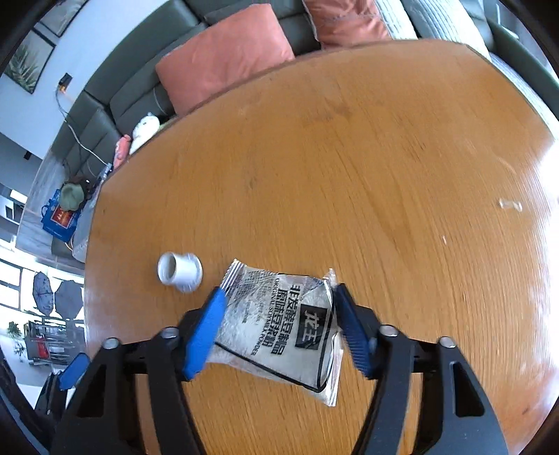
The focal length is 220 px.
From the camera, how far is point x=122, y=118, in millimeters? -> About 830 mm.
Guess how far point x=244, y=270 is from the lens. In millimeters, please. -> I'd say 148 mm.
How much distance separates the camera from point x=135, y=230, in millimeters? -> It's about 223 mm away.
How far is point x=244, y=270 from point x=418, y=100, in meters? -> Looks like 0.214 m.
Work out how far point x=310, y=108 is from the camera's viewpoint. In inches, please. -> Depth: 6.9 in.
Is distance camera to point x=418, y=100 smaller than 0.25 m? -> Yes
